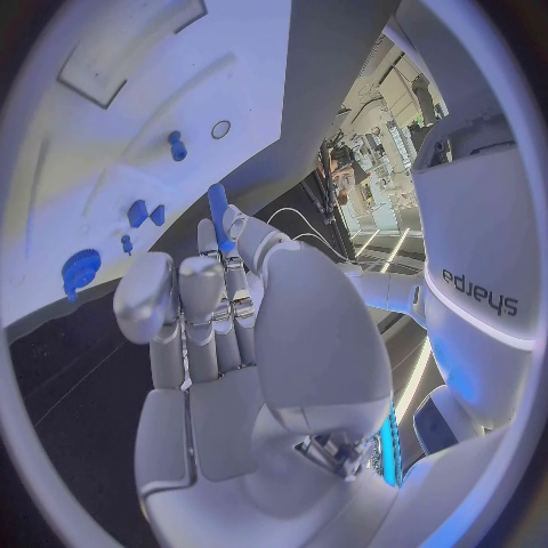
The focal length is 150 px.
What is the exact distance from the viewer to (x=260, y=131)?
184 mm

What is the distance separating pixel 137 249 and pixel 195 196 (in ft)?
0.44

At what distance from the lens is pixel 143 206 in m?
0.13

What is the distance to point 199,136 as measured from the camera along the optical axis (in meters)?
0.12

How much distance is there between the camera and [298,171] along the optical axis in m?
0.49

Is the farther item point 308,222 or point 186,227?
point 308,222

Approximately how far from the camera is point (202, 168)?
0.578 feet

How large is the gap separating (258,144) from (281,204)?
1.484 ft

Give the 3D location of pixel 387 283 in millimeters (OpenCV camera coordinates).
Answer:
(336, 23, 359)

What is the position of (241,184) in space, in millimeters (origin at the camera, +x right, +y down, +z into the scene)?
(-60, -156, 313)

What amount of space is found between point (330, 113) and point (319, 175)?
48.4 cm

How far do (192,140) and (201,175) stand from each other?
2.65 inches

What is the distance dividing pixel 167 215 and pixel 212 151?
114mm

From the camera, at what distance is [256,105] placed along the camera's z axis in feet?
0.44

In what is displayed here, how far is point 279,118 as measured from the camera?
17.8cm

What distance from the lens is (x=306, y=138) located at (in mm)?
285

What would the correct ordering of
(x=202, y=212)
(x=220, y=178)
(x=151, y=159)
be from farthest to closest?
(x=202, y=212) > (x=220, y=178) > (x=151, y=159)

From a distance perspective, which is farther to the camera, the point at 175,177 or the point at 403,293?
the point at 403,293

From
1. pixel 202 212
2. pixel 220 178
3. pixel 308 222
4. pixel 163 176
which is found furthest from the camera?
pixel 308 222

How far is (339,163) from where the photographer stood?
215.1cm

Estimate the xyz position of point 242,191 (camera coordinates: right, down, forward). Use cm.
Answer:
(-6.3, -16.0, 35.0)

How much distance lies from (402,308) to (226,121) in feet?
1.66

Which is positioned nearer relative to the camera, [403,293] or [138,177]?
[138,177]
